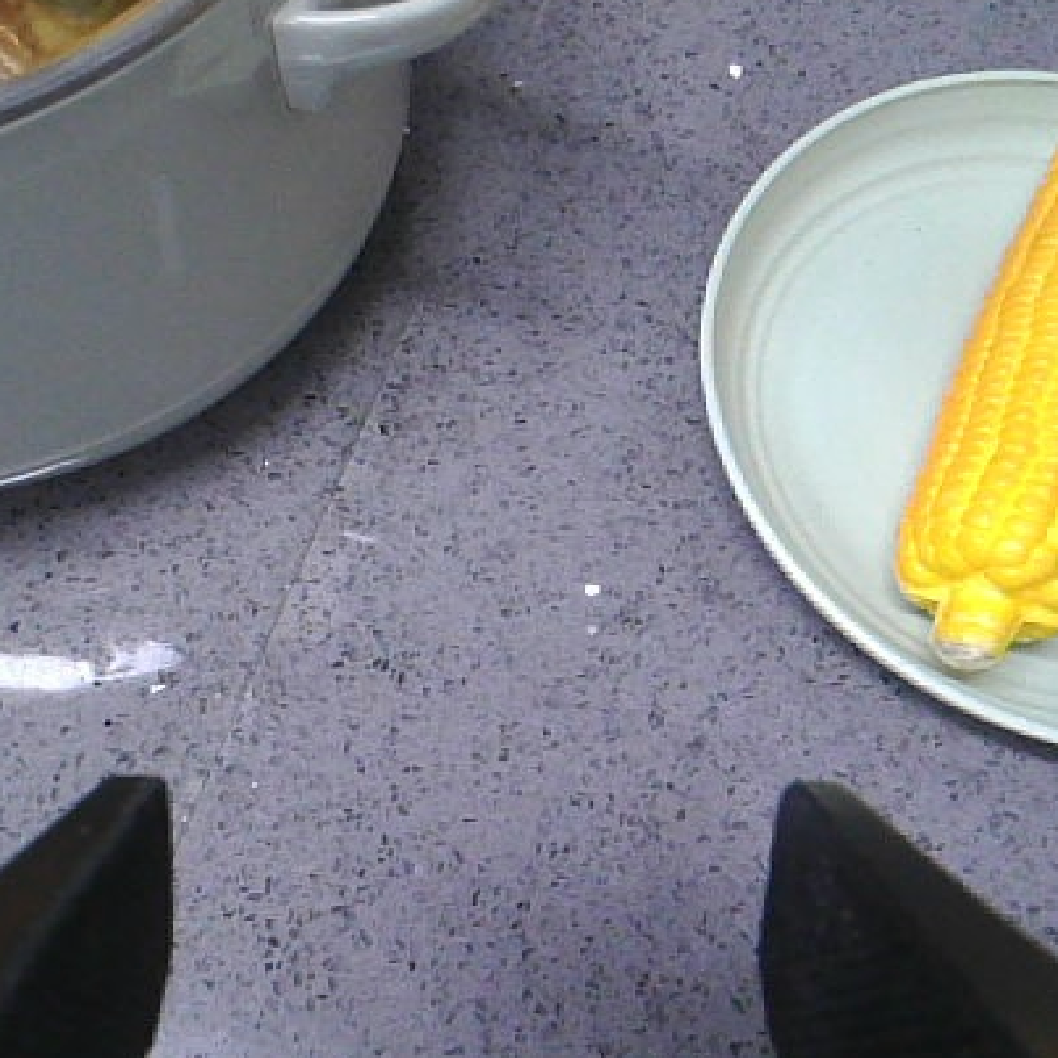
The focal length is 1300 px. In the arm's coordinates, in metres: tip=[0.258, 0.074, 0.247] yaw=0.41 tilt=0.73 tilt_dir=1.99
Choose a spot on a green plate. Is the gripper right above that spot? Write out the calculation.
Green plate: pixel (794, 358)
Spot straight below the gripper: (467, 980)
Error right in the picture ≈ 0.087 m
Error up in the picture ≈ 0.162 m
Picture right, in the arm's axes = (cos(yaw), sin(yaw)) = (cos(0.41), sin(0.41)) = (0.917, 0.399)
Picture up, in the arm's axes = (-sin(yaw), cos(yaw)) = (-0.399, 0.917)
Move = error right × picture right + error up × picture up = 0.087 × (0.917, 0.399) + 0.162 × (-0.399, 0.917) = (0.015, 0.183) m
Goal = tip + move = (0.258, 0.074) + (0.015, 0.183) = (0.273, 0.257) m
Distance to move = √(0.015² + 0.183²) = 0.184 m
Lined up (within 0.02 m)? 0.184 ≥ 0.02, so no
